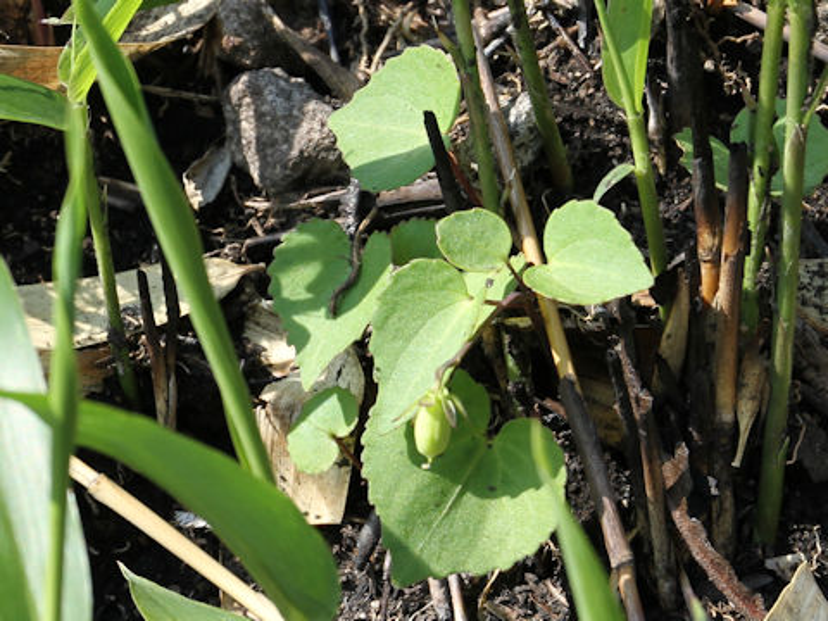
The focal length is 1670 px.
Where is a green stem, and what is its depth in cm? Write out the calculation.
Position in the image: (111, 299)
Edge pixels: (94, 190), (133, 406)
Apparent size = sqrt((133 - 94)^2 + (406 - 190)^2) = 219 px
True size ≈ 4.8 cm
Distance from the camera = focal length * true size / apparent size = 1670 * 4.8 / 219 = 36.6 cm
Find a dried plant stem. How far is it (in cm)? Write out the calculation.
Position in the image: (728, 349)
Edge pixels: (721, 552), (735, 145)
Apparent size = sqrt((735 - 721)^2 + (552 - 145)^2) = 407 px
True size ≈ 8.1 cm
Distance from the camera = focal length * true size / apparent size = 1670 * 8.1 / 407 = 33.2 cm
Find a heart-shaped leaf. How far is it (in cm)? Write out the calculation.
Position in the image: (463, 492)
Edge pixels: (376, 511), (564, 471)
Apparent size = sqrt((564 - 376)^2 + (511 - 471)^2) = 192 px
True size ≈ 3.7 cm
Distance from the camera = focal length * true size / apparent size = 1670 * 3.7 / 192 = 32.2 cm
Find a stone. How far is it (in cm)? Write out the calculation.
Position in the image: (280, 131)
Edge pixels: (237, 78), (325, 183)
Apparent size = sqrt((325 - 237)^2 + (183 - 78)^2) = 137 px
True size ≈ 3.4 cm
Distance from the camera = focal length * true size / apparent size = 1670 * 3.4 / 137 = 41.4 cm
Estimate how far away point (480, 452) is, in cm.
33.3
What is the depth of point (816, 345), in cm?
36.5
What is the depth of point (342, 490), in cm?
37.4
